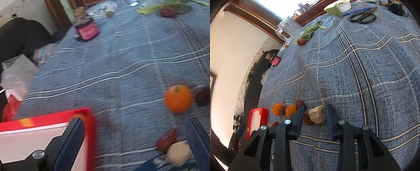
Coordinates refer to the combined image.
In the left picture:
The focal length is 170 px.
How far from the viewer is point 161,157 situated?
0.553 ft

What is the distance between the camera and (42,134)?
10.30 inches

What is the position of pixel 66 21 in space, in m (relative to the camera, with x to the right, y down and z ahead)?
(-0.382, -0.589, 1.532)

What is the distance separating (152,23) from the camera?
0.38 meters

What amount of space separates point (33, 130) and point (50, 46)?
0.84 m

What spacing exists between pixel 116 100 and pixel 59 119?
9.3cm

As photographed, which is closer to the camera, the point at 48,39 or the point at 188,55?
the point at 188,55

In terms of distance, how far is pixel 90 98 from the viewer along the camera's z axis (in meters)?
0.29

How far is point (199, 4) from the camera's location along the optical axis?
1.226 feet

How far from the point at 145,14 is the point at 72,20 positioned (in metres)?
1.25

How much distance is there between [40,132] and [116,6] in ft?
1.61

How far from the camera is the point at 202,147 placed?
0.08 m

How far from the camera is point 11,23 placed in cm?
111.7

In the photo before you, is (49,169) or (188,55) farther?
(188,55)

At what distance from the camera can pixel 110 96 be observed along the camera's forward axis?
26.9 centimetres

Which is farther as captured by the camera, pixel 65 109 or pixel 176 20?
pixel 176 20

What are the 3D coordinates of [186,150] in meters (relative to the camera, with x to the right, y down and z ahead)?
(0.079, 0.066, 0.149)
